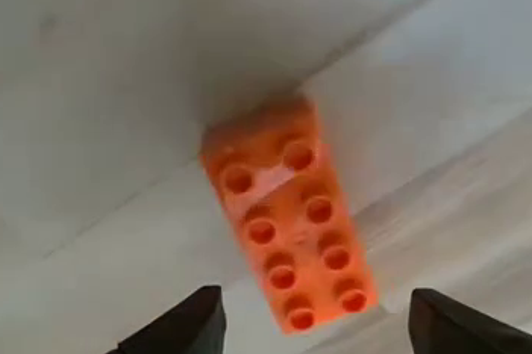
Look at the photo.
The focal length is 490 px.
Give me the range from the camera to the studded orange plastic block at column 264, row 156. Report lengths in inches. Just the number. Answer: 4.9
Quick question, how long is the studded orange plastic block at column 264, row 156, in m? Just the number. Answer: 0.064
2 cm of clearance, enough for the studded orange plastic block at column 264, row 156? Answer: No
